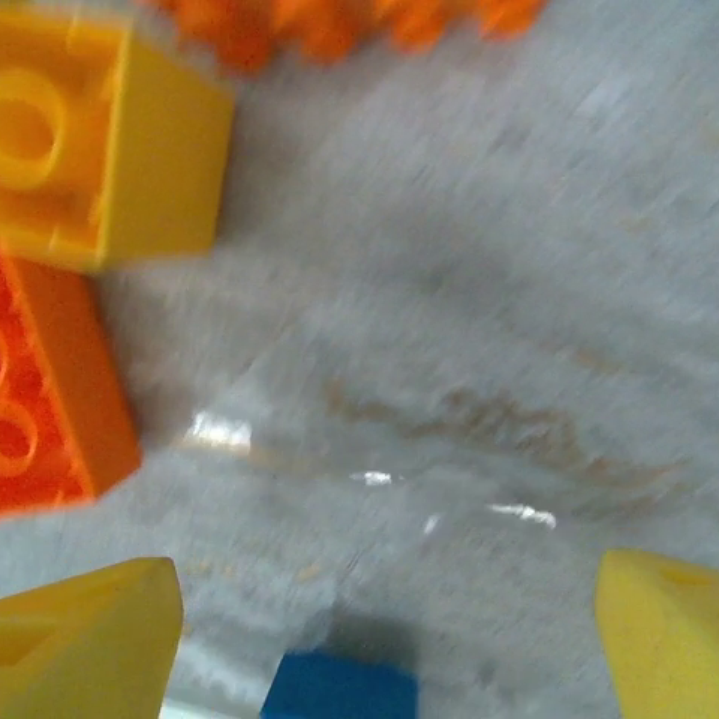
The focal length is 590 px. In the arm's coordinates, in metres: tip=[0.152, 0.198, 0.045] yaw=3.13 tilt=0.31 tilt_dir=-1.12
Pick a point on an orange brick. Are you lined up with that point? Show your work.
Orange brick: at (5, 390)
Going straight down, the gripper lands at: (408, 496)
Error right in the picture ≈ -0.075 m
Error up in the picture ≈ 0.028 m
Picture right, in the arm's axes = (cos(yaw), sin(yaw)) = (cos(3.13), sin(3.13)) = (-1.000, 0.012)
Picture up, in the arm's axes = (-sin(yaw), cos(yaw)) = (-0.012, -1.000)
Move = error right * picture right + error up * picture up = -0.075 * (-1.000, 0.012) + 0.028 * (-0.012, -1.000) = (0.075, -0.029) m
New position = tip + move = (0.152, 0.198) + (0.075, -0.029) = (0.227, 0.169) m
Distance to move = sqrt(0.075^2 + (-0.029)^2) = 0.080 m
Lined up (within 0.02 m)? 0.080 >= 0.02, so no
